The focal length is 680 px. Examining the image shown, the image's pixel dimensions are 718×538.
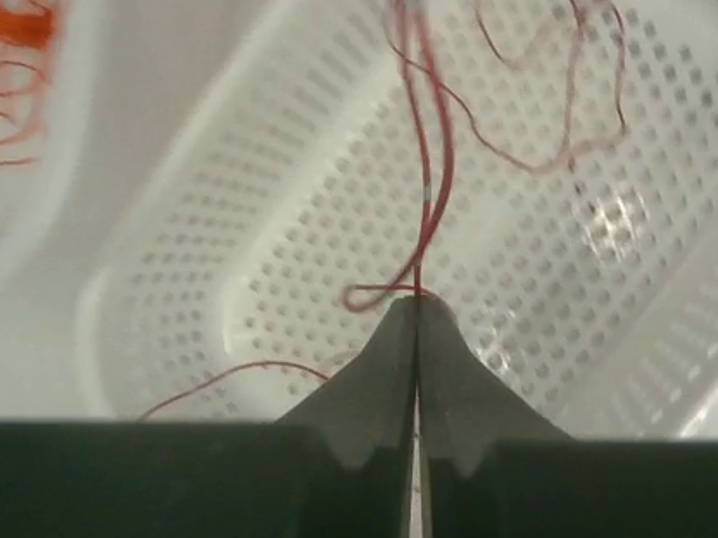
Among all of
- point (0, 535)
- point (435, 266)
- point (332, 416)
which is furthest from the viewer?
point (435, 266)

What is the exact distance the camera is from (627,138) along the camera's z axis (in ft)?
1.055

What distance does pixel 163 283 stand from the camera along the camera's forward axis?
0.348m

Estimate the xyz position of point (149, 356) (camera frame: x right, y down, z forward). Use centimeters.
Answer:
(-10.3, 4.3, 34.5)

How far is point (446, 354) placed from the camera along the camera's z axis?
106 millimetres

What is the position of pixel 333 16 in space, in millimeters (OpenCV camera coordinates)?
(-11, -119, 313)

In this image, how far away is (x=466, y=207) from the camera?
346 millimetres

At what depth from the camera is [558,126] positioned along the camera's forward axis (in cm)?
33.2

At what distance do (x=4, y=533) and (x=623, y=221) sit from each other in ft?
1.073

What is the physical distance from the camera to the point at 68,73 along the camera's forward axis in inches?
9.80

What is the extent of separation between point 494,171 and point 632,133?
0.071 metres

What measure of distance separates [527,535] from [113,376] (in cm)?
31.9

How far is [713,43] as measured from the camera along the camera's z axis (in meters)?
0.307

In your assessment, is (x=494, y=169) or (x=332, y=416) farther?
(x=494, y=169)

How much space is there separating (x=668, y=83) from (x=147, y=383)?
29.5cm

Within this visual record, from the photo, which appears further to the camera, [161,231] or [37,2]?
[37,2]

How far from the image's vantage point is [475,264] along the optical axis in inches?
13.59

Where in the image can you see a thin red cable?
[430, 162]
